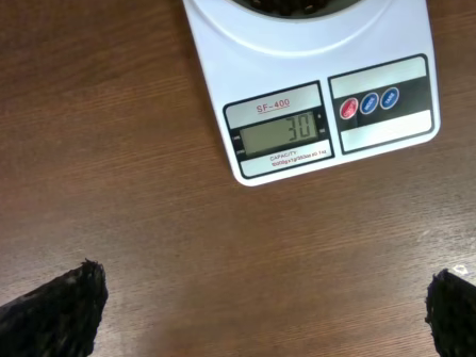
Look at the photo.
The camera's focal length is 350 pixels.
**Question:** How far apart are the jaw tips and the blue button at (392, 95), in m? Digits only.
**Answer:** 0.184

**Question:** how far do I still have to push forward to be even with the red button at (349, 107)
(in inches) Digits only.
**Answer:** 6.4

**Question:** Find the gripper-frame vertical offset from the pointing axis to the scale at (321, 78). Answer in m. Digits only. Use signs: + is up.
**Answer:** 0.023

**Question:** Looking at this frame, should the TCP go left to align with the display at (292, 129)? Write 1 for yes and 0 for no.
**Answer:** 0

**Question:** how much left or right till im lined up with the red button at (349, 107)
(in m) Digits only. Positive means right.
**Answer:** 0.053

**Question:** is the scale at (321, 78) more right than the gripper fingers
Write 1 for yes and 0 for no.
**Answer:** 1

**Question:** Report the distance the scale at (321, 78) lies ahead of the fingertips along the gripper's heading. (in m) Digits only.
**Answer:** 0.164

